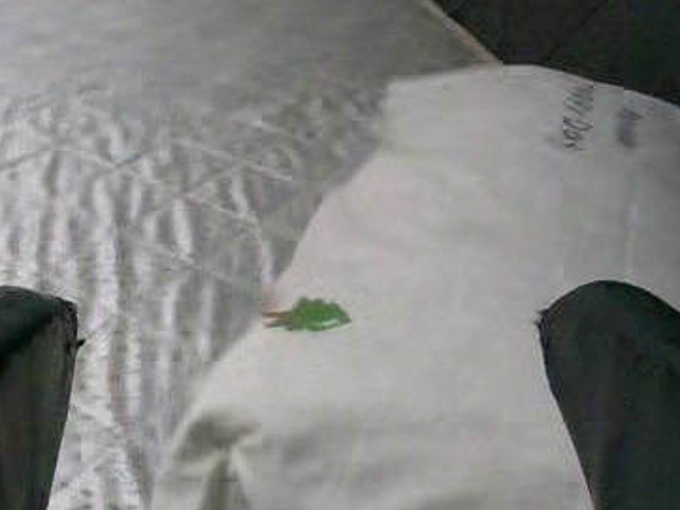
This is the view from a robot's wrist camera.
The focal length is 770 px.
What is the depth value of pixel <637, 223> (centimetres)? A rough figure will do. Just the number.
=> 54
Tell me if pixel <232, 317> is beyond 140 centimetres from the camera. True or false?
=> False
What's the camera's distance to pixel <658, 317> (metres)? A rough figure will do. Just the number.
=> 0.09
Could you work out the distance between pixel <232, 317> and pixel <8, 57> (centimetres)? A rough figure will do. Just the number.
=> 67
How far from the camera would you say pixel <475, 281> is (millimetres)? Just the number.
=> 473
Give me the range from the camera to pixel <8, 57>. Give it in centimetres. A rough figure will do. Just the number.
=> 108
